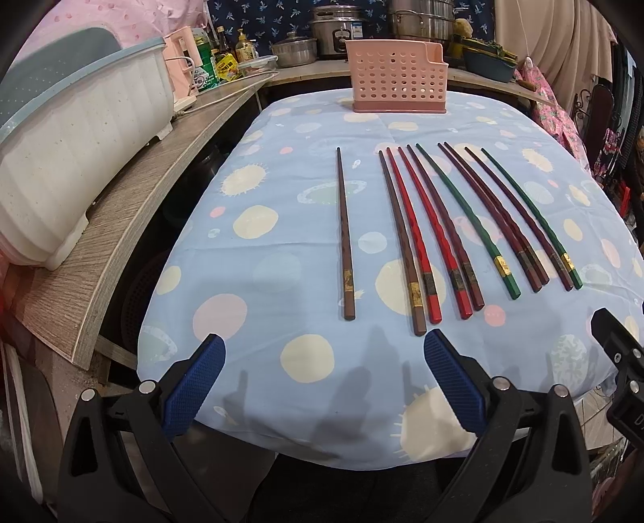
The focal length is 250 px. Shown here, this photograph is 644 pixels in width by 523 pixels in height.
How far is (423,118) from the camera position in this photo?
35.8 centimetres

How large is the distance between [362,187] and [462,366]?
21.4 cm

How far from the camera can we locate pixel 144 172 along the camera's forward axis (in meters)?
0.25

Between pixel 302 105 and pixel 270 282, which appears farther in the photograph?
pixel 302 105

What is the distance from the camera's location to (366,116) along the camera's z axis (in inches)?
15.02

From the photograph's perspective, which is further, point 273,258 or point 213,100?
point 213,100

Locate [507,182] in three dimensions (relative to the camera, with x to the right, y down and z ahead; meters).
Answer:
(0.231, -0.098, 0.235)

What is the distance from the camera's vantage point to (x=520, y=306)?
14.7 cm

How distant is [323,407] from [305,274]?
0.10 m

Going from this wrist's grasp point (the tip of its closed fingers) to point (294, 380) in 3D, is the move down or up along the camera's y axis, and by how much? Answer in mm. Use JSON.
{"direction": "down", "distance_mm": 43}

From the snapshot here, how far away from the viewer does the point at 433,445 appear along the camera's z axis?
109mm

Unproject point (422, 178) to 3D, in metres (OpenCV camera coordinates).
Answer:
(0.112, -0.093, 0.253)

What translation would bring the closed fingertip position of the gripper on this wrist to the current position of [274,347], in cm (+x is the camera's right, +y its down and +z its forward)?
(-3.3, 2.5, 3.1)

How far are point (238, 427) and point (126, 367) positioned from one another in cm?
18.1

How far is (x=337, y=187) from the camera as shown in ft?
0.85

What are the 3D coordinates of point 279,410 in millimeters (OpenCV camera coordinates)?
(-28, 95, 135)

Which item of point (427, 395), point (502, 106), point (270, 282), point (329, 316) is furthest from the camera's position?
point (502, 106)

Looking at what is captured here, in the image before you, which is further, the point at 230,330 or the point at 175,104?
the point at 175,104

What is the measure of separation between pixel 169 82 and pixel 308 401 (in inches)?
19.24

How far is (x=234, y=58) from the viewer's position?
2.456 ft

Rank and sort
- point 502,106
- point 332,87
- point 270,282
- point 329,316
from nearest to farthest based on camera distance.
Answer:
point 329,316 → point 270,282 → point 502,106 → point 332,87

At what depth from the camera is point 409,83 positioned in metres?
0.34

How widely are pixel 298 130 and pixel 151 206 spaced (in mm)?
267

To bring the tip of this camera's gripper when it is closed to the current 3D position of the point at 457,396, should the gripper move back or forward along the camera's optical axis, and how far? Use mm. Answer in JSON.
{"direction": "back", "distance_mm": 58}

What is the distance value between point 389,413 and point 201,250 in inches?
8.68

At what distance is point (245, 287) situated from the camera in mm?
196

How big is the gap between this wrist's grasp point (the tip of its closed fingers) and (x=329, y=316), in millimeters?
42
